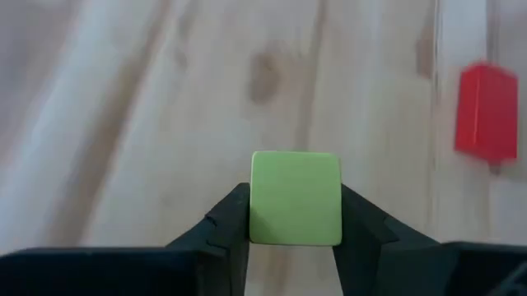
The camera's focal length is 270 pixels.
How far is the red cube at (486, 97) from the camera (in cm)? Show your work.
True size: about 6.3 cm
Edge pixels: (485, 158), (487, 63)
Apparent size = sqrt((487 - 485)^2 + (158 - 63)^2) = 95 px
Distance from the camera = focal length * true size / apparent size = 270 * 6.3 / 95 = 17.9 cm
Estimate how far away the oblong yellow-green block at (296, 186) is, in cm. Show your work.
True size: about 3.0 cm
Edge pixels: (295, 244), (297, 152)
Apparent size = sqrt((297 - 295)^2 + (244 - 152)^2) = 92 px
Distance from the camera = focal length * true size / apparent size = 270 * 3.0 / 92 = 8.8 cm
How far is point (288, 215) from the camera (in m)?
0.086
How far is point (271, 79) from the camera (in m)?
0.161
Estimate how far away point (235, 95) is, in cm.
15.4
